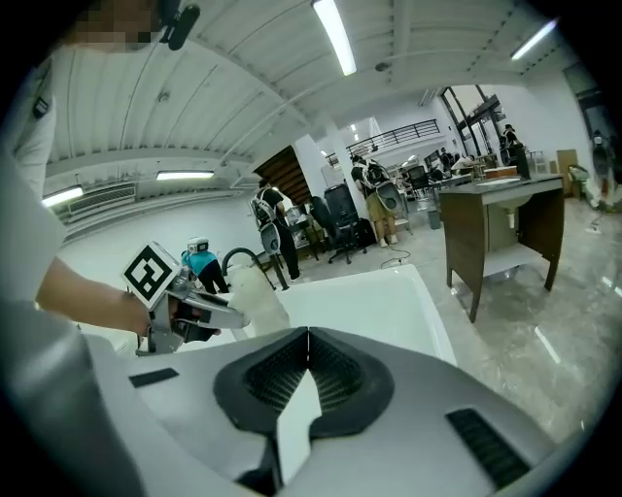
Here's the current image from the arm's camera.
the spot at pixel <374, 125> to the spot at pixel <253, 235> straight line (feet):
27.3
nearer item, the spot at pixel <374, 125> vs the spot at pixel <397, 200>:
spot at pixel <397, 200>
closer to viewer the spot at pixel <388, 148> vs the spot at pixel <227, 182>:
spot at pixel <227, 182>
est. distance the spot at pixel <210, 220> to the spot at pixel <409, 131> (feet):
31.5
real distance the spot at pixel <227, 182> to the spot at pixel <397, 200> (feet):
13.5
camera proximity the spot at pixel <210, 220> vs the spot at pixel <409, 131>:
spot at pixel <210, 220>
